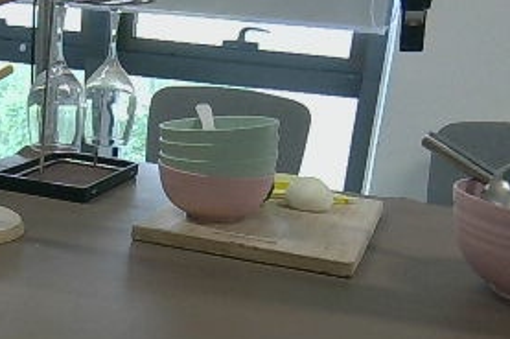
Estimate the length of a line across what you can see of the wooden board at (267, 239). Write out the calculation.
Actual size: about 24.5 cm
Edges: (150, 242), (369, 238)
Apparent size = sqrt((369 - 150)^2 + (242 - 238)^2) = 219 px
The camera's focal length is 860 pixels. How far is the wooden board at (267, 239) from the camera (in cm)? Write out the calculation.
Depth = focal length * actual size / apparent size = 860 * 24.5 / 219 = 96.2 cm
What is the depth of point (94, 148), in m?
1.211
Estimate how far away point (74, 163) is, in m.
1.213
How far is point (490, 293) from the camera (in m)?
0.846
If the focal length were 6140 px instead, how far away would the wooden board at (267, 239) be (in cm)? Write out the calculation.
Depth = focal length * actual size / apparent size = 6140 * 24.5 / 219 = 686.9 cm
